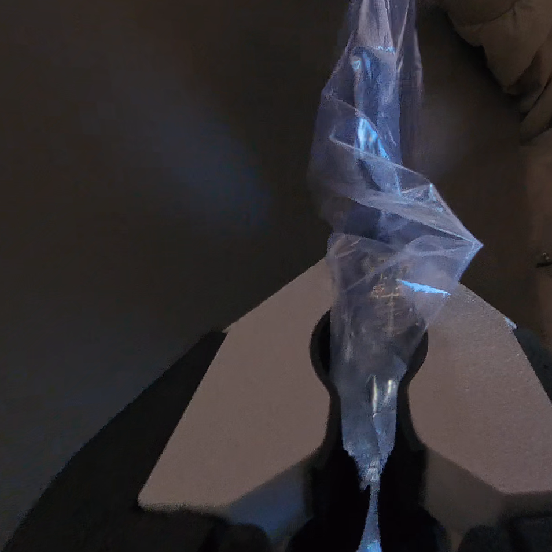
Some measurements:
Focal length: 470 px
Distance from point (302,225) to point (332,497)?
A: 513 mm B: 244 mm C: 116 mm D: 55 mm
C

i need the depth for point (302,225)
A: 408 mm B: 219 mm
B

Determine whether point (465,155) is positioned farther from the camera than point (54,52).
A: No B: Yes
B

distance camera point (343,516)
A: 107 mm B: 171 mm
B

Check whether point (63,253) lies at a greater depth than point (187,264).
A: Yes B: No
B

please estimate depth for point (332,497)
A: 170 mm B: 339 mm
A

